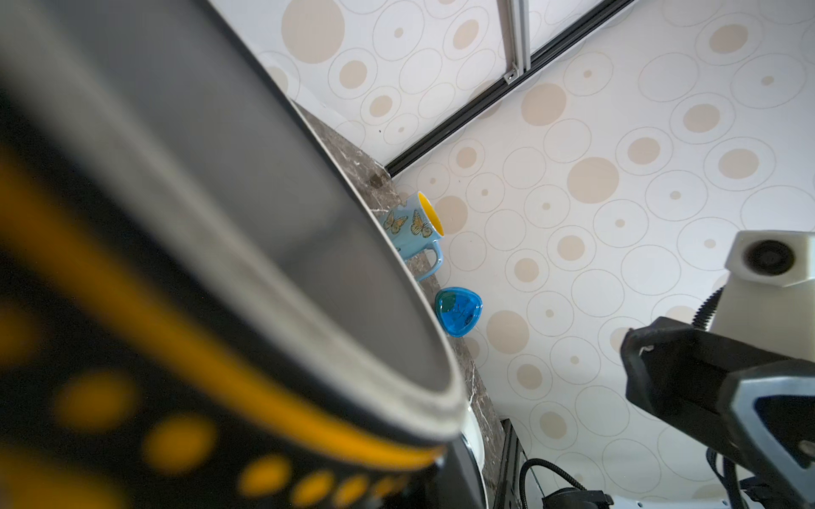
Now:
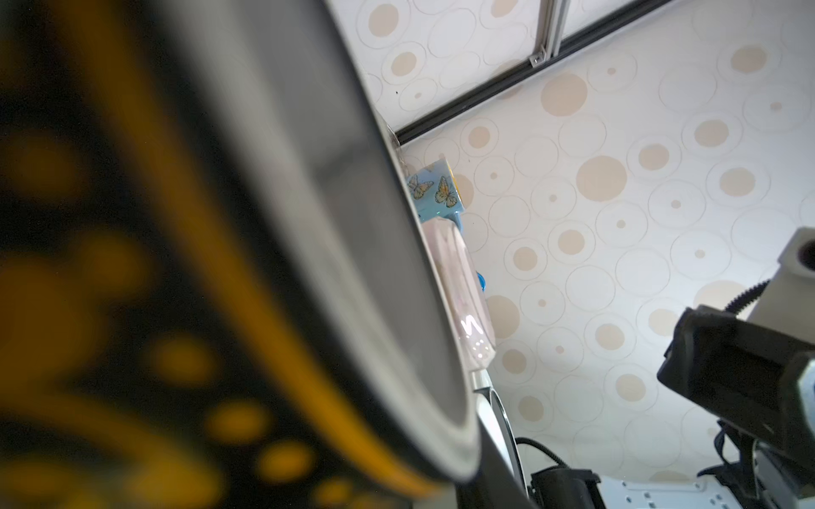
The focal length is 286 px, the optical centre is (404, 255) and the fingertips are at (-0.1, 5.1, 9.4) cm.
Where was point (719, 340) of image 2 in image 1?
[680, 353]
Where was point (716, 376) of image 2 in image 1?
[682, 392]
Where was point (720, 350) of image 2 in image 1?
[684, 362]
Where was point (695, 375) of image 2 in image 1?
[659, 392]
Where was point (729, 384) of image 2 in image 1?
[696, 399]
